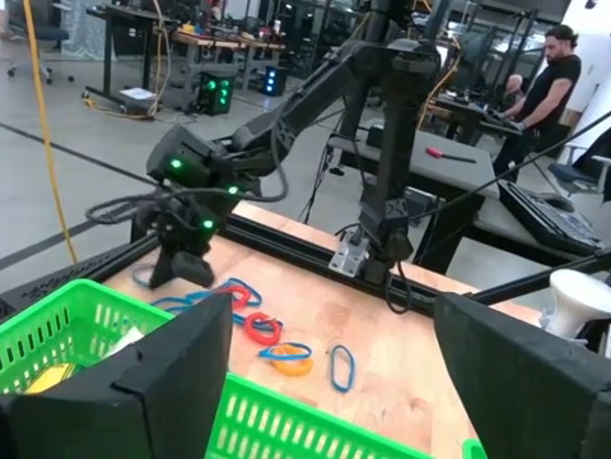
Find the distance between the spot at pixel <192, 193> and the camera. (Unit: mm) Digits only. 513
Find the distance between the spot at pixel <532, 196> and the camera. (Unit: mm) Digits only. 1252
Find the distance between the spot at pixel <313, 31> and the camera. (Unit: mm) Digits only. 5588
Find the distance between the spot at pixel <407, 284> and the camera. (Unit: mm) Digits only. 747
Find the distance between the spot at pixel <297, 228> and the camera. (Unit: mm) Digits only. 891
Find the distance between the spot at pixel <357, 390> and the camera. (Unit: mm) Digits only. 526
